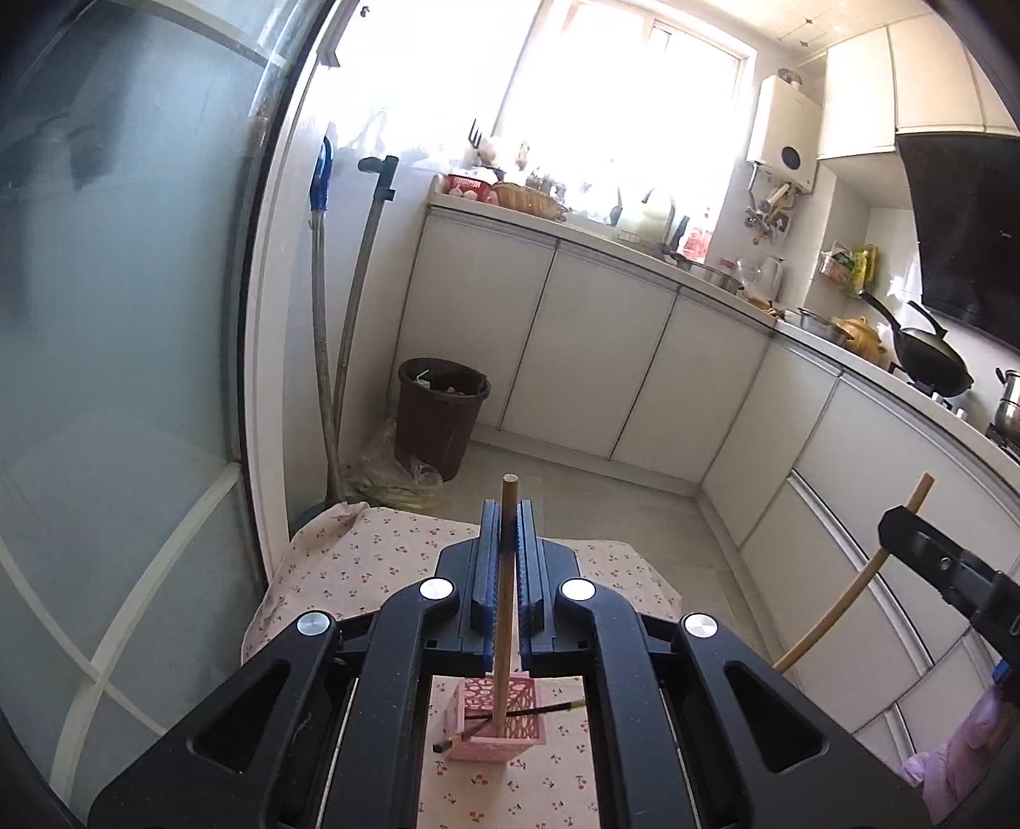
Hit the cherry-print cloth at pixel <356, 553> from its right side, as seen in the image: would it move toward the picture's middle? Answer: no
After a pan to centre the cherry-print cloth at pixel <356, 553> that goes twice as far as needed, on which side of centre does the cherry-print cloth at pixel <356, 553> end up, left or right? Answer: right
